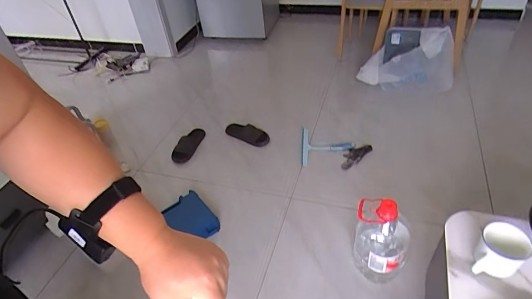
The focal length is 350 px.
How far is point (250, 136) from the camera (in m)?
1.764
